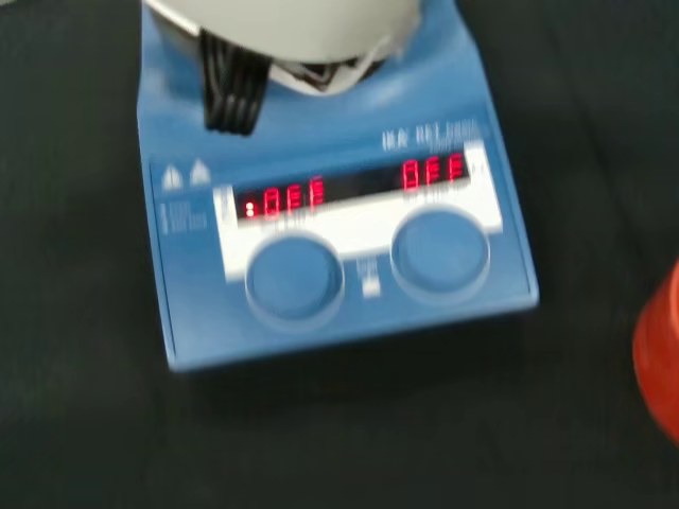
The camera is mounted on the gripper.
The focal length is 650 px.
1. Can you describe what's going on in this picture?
A blue piece of lab equipment with a glowing front panel and round controls sits on a dark surface. Something pale and rounded is at the top of the view, partly covering the device. Part of a red object shows at the right edge, and the picture is a bit blurry.
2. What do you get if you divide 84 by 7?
It comes to 12.
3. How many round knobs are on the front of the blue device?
There are two round knobs.
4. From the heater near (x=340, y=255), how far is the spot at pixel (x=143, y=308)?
9.8cm
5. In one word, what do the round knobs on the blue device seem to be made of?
Plastic
